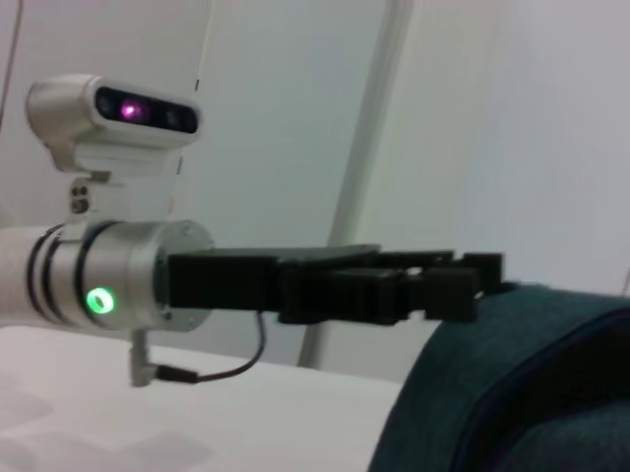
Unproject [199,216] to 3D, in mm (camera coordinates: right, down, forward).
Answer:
(-223, -39, 1088)

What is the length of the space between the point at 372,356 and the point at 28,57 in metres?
0.81

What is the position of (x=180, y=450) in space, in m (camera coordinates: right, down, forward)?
(-0.109, 0.164, 0.463)

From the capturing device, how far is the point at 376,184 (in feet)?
3.48

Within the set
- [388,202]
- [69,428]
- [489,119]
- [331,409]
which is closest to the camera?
[69,428]

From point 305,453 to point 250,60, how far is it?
807mm

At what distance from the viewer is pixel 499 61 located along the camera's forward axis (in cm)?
78.8

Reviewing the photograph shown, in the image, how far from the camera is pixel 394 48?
1112 millimetres

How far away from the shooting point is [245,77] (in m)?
1.11

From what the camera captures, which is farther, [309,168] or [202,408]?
[309,168]

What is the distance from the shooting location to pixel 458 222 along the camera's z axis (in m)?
0.81

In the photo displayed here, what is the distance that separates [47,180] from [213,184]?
299 mm

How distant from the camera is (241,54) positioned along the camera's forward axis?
1.11 meters

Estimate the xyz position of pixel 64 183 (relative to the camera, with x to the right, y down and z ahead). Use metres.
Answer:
(-0.463, -0.099, 1.082)

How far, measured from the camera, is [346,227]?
112.7 cm

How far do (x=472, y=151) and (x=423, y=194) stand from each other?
119 mm

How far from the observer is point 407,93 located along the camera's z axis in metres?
1.02

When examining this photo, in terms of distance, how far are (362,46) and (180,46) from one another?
34.0cm

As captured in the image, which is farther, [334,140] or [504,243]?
[334,140]

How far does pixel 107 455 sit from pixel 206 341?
69.6 centimetres

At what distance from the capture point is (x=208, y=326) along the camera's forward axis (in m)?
1.12

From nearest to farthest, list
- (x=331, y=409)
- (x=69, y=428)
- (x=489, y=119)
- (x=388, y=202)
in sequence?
(x=69, y=428) < (x=331, y=409) < (x=489, y=119) < (x=388, y=202)
